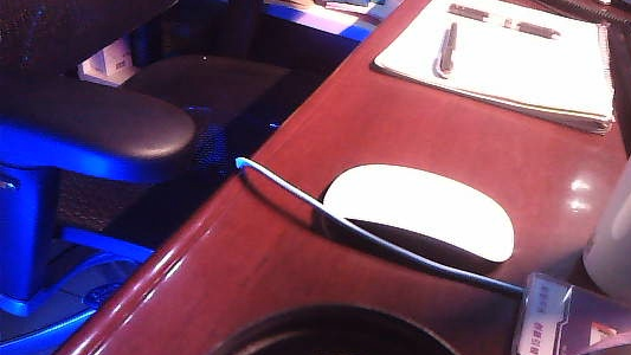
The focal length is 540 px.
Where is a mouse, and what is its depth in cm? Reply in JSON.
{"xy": [400, 204], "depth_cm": 31.8}
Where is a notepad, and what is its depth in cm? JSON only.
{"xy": [546, 76], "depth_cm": 53.2}
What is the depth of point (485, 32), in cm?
61.1
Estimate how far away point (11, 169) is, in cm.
49.9
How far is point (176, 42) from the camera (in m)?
1.309
